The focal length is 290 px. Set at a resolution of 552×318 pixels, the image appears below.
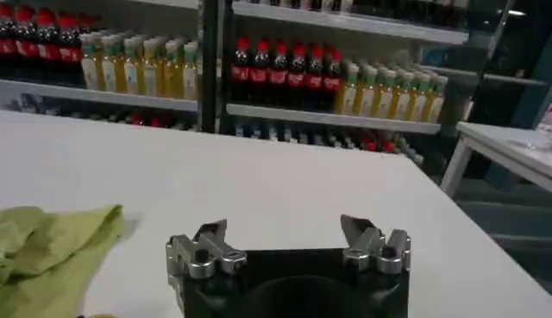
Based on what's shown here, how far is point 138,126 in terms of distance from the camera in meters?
0.62

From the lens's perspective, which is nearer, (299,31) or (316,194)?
(316,194)

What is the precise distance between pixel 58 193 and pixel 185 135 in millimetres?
275

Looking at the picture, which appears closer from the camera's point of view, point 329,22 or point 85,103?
point 329,22

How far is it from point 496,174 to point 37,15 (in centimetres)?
297.9

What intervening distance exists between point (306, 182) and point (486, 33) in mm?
1006

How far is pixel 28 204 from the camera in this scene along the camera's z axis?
13.81 inches

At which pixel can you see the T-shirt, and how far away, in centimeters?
(47,250), 28.8 centimeters

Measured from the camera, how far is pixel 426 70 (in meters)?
1.24

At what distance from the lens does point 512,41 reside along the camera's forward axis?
1937 mm

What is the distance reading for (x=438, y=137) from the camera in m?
1.25

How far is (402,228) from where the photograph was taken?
40.9 centimetres

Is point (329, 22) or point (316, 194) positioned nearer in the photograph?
point (316, 194)

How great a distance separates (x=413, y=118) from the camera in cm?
119.5

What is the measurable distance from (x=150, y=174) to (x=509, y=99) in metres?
2.52

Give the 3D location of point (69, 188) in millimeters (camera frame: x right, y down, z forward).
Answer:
(-290, 33, 390)

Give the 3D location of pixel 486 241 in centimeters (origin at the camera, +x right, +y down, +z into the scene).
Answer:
(29.6, 11.0, 40.4)

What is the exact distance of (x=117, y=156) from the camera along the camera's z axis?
0.49 m
